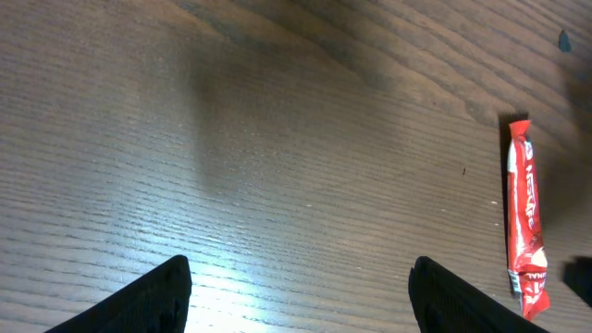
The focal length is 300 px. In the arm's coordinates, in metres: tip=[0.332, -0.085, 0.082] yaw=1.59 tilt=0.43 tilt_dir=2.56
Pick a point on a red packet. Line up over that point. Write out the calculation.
Red packet: at (527, 259)
Spot straight below the gripper: (258, 206)
Gap right in the picture: about 0.210 m
Gap up in the picture: about -0.052 m
Picture right, in the arm's axes = (cos(yaw), sin(yaw)) = (cos(1.59), sin(1.59)) = (-0.019, 1.000)
Picture up, in the arm's axes = (-sin(yaw), cos(yaw)) = (-1.000, -0.019)
Move = gap right * picture right + gap up * picture up = 0.210 * (-0.019, 1.000) + (-0.052) * (-1.000, -0.019) = (0.048, 0.211) m
Goal = tip + move = (0.332, -0.085) + (0.048, 0.211) = (0.380, 0.126) m
Length of the move = sqrt(0.048^2 + 0.211^2) = 0.216 m
Already lined up (within 0.02 m)? 0.216 >= 0.02, so no
